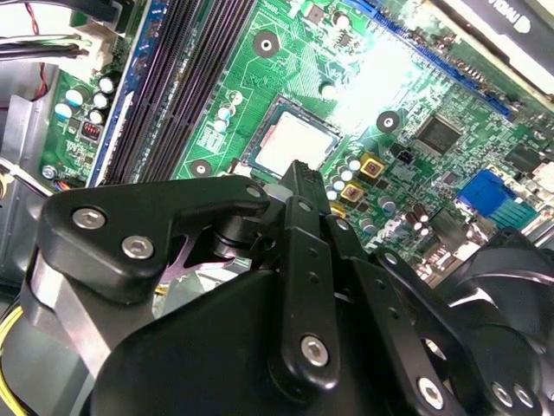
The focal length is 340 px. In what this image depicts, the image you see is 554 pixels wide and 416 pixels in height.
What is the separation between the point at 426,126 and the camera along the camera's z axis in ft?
0.61

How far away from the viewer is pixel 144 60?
0.491 feet

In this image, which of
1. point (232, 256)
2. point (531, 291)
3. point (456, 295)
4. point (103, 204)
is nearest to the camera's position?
point (103, 204)

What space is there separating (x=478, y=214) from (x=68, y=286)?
0.22m

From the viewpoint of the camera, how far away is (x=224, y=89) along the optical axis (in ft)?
0.57

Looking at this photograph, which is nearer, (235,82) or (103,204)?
(103,204)

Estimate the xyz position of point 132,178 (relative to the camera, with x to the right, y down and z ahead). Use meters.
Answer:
(-0.082, -0.016, 0.194)

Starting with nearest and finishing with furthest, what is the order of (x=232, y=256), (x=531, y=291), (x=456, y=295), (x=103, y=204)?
1. (x=103, y=204)
2. (x=232, y=256)
3. (x=531, y=291)
4. (x=456, y=295)

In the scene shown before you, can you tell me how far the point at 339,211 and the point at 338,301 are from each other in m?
0.12

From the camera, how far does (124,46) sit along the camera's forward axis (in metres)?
0.16

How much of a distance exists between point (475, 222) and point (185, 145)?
0.18 m

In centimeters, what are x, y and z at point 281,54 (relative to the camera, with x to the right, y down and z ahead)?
(0.3, -7.3, 16.5)

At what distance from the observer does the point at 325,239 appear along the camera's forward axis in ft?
0.39

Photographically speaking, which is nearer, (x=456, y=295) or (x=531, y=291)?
(x=531, y=291)

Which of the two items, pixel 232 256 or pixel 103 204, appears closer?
pixel 103 204

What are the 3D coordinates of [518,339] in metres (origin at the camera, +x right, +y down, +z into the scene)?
(0.098, 0.054, 0.136)

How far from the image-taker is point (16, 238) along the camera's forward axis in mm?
230

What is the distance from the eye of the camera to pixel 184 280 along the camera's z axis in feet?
0.67

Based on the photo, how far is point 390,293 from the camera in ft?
0.30

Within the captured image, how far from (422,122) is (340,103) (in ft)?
0.15

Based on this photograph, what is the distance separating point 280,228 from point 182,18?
10.8 cm

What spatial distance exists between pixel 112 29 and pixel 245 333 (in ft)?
0.44

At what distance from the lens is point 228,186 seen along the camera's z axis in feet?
0.36
